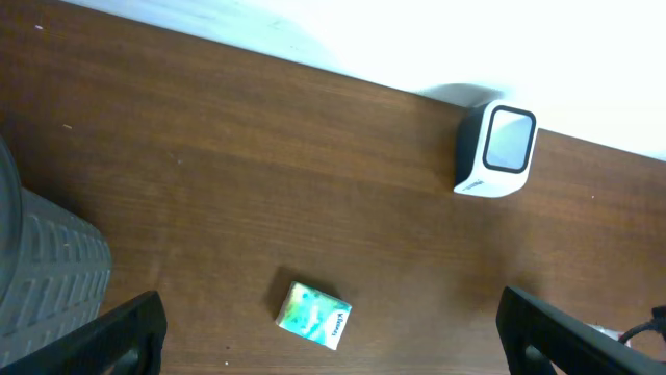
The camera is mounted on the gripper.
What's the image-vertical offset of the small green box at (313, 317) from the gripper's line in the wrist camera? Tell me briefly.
Around 231 millimeters down, I think.
